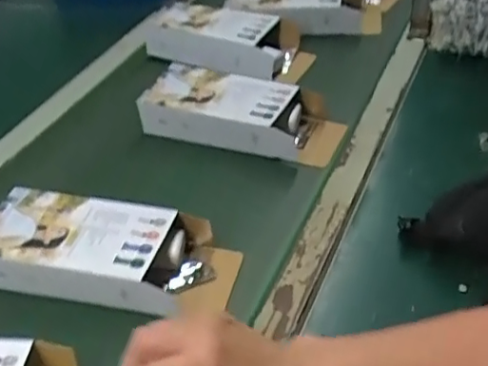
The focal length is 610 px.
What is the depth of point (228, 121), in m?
0.778
